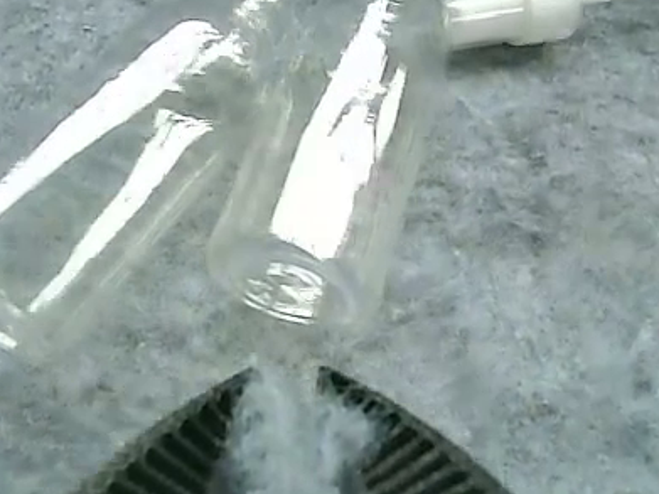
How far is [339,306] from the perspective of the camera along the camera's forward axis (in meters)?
0.193

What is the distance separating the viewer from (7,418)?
6.71 inches

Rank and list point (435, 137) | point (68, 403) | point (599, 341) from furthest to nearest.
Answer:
1. point (435, 137)
2. point (599, 341)
3. point (68, 403)

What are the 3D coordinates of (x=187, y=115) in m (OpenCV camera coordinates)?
(-0.040, -0.037, 0.214)

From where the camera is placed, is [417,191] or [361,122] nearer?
[361,122]

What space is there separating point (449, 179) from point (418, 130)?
1.7cm

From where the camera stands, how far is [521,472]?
180 mm

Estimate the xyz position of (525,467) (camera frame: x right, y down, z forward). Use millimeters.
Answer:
(47, 53, 181)

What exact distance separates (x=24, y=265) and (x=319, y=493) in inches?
3.59

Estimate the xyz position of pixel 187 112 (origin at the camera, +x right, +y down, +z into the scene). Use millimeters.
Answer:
(-40, -38, 214)

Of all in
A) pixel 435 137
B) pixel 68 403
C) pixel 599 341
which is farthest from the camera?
pixel 435 137

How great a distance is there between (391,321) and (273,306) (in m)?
0.030

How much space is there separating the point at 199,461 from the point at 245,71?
14.1 centimetres

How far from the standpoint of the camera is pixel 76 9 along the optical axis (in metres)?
0.228

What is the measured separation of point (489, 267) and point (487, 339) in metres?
0.021

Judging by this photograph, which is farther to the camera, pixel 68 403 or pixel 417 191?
pixel 417 191

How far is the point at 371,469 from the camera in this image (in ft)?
0.356

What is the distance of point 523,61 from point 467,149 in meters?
0.040

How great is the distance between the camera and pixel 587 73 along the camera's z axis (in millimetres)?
241

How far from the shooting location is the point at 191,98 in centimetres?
21.6

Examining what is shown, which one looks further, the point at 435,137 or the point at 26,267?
the point at 435,137

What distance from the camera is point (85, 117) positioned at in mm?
210

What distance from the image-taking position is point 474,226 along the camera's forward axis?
0.210 meters
